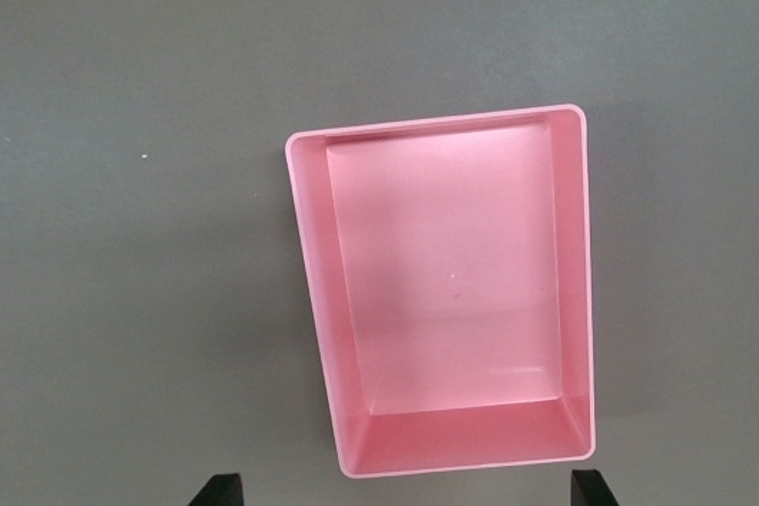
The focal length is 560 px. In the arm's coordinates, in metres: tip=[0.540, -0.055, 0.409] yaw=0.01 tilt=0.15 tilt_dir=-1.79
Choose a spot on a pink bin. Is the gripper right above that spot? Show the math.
Pink bin: pixel (443, 227)
Going straight down, the gripper lands at: (443, 232)
Gap right in the image ≈ 0.000 m
Gap up in the image ≈ 0.005 m
Image right, in the arm's axes = (cos(yaw), sin(yaw)) = (cos(0.01), sin(0.01)) = (1.000, 0.010)
Image up, in the arm's axes = (-sin(yaw), cos(yaw)) = (-0.010, 1.000)
Move = gap right × image right + gap up × image up = 0.000 × (1.000, 0.010) + 0.005 × (-0.010, 1.000) = (0.000, 0.005) m
New position = tip + move = (0.540, -0.055) + (0.000, 0.005) = (0.540, -0.050) m
Length of the move = √(0.000² + 0.005²) = 0.005 m
Lined up (within 0.02 m)? 0.005 < 0.02, so yes
